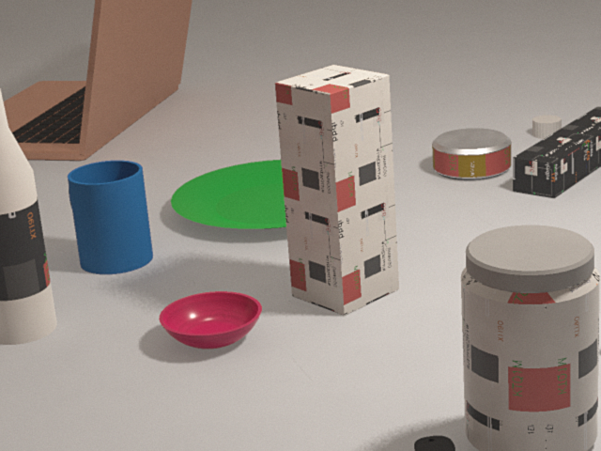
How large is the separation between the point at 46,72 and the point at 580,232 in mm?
1035

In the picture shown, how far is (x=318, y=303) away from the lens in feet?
3.520

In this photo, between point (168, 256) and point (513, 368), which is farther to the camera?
point (168, 256)

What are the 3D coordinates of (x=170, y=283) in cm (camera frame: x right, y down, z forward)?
(-11.8, 5.2, 114.5)

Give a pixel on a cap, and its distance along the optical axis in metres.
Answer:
(546, 126), 1.456 metres

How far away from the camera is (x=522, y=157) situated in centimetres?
128.7

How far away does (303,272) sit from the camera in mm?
1076

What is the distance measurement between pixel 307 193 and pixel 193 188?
327mm

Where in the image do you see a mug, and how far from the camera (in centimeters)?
[110,216], 115.4 centimeters

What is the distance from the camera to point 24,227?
1.020 m

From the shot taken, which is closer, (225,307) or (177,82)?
(225,307)

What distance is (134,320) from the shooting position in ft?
3.526

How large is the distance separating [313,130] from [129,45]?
60.0 centimetres

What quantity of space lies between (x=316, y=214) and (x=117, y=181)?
211mm

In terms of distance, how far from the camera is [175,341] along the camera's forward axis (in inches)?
40.61

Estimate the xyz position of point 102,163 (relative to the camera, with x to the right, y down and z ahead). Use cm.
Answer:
(-18.9, -6.0, 120.4)

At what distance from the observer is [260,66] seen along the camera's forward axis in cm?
189.0

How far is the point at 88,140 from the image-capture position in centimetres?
150.4

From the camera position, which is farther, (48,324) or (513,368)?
(48,324)
